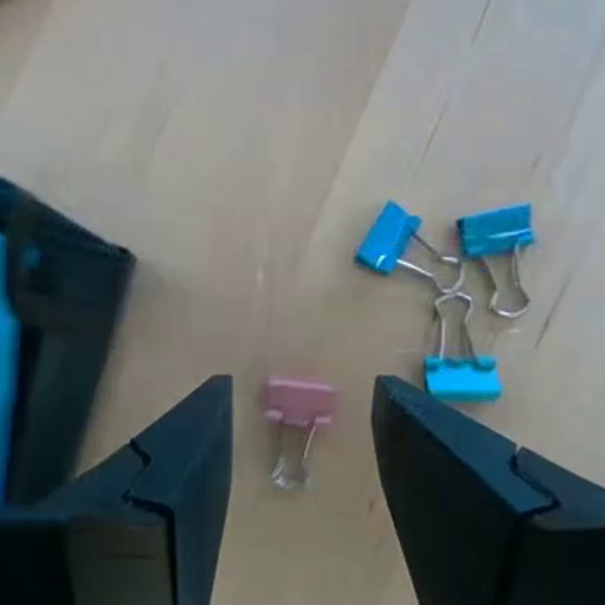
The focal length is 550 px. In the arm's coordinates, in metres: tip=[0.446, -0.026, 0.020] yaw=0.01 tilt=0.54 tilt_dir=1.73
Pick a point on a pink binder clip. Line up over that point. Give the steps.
Pink binder clip: at (298, 404)
Spot straight below the gripper: (290, 404)
Error right in the image ~ 0.002 m
Error up in the image ~ 0.000 m
Image right, in the arm's axes = (cos(yaw), sin(yaw)) = (cos(0.01), sin(0.01)) = (1.000, 0.010)
Image up, in the arm's axes = (-sin(yaw), cos(yaw)) = (-0.010, 1.000)
Move = error right * image right + error up * image up = 0.002 * (1.000, 0.010) + 0.000 * (-0.010, 1.000) = (0.002, 0.000) m
New position = tip + move = (0.446, -0.026) + (0.002, 0.000) = (0.448, -0.026) m
Distance to move = sqrt(0.002**2 + 0.000**2) = 0.002 m
Lined up already (within 0.02 m)? 0.002 < 0.02, so yes
